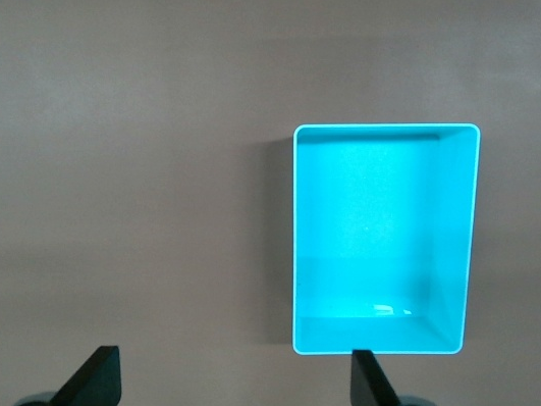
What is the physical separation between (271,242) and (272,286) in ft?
0.234

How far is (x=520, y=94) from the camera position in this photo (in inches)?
22.88

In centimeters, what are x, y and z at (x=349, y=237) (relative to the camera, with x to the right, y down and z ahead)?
(12.3, 5.3, 61.3)

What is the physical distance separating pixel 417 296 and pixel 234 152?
365 mm

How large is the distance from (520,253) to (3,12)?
85.4cm

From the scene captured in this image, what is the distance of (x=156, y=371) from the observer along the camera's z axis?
2.113 feet

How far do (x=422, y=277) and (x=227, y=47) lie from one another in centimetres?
45.9

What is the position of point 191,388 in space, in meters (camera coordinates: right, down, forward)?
(-0.133, 0.310, 0.648)

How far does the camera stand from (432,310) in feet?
2.031

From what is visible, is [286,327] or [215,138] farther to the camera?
[286,327]

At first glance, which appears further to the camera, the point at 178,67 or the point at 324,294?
the point at 324,294

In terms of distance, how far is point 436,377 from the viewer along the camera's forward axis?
25.34 inches

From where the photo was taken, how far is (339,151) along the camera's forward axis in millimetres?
594

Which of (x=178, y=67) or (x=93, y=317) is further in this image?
(x=93, y=317)

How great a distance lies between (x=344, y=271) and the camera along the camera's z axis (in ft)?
2.039

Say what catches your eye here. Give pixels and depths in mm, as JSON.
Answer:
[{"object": "turquoise bin", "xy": [380, 239], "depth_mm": 613}]

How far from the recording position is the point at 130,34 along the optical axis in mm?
571

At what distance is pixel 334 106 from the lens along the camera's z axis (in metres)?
0.585
